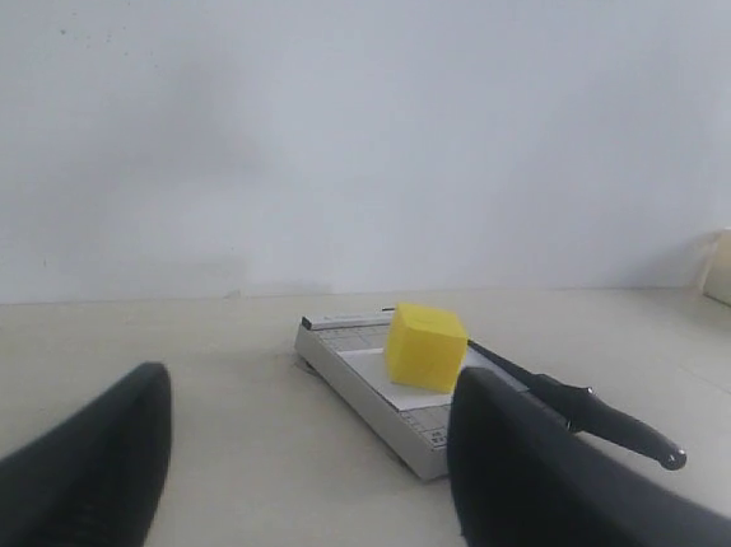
1. I'm about to grab the cube seen at (427, 344). How wide is it? Answer in millimeters.
73
2. What's the range from the camera to the paper seen at (367, 363)? Answer in millimeters.
624
3. Please give distance of the cube seen at (427, 344) from the paper seen at (367, 363). Answer in millimeters.
72
